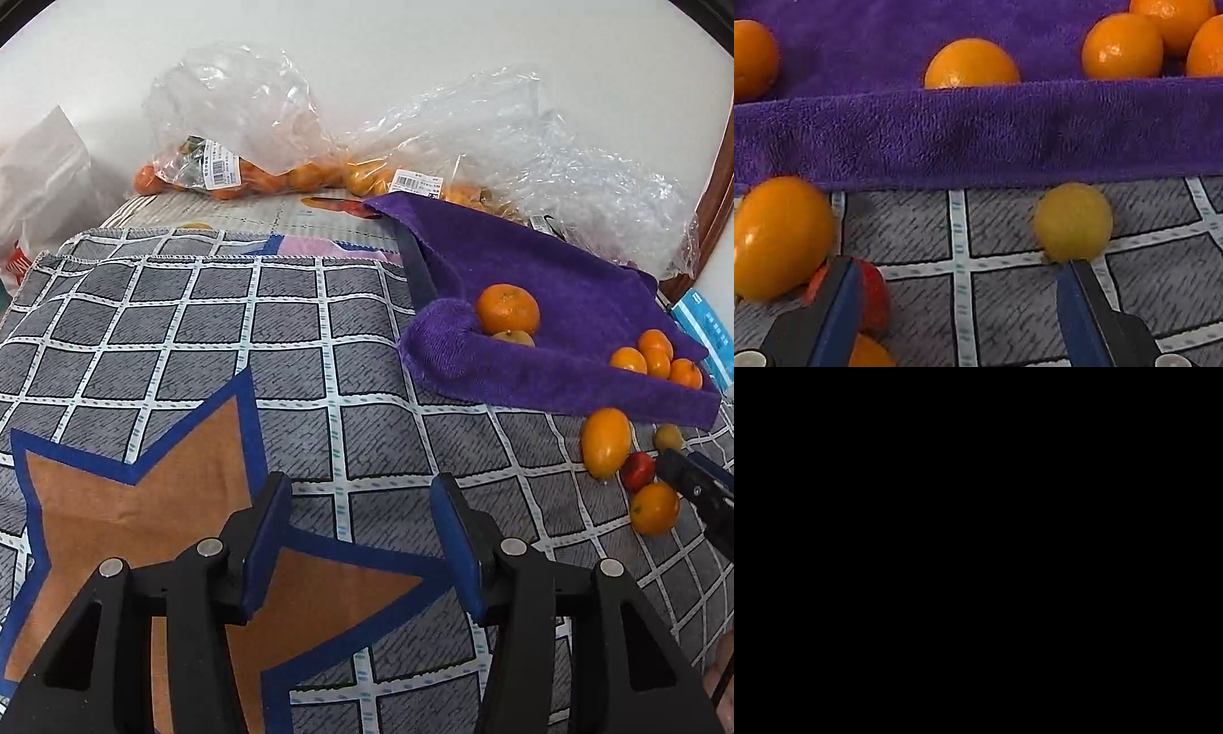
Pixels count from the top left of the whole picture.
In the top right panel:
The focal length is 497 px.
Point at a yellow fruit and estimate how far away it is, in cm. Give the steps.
Position in the image: (1071, 222)
Opposite edges: (1031, 227), (1113, 217)
Size in pixels = √((1113 − 1031)² + (227 − 217)²) = 83 px
Actual size ≈ 2.4 cm
Depth = focal length × actual size / size in pixels = 497 × 2.4 / 83 = 14.4 cm
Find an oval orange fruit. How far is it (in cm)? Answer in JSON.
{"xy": [778, 235], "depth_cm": 13.3}
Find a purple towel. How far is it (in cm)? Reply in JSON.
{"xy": [976, 135], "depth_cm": 15.4}
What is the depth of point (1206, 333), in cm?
12.2
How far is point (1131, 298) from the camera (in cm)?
13.3
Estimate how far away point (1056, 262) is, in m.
0.144
